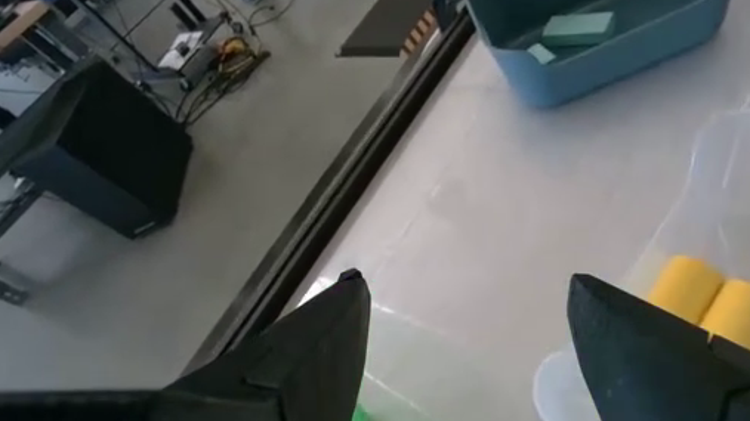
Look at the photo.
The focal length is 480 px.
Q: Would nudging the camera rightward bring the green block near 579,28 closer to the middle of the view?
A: yes
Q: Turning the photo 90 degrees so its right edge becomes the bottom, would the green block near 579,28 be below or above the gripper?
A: below
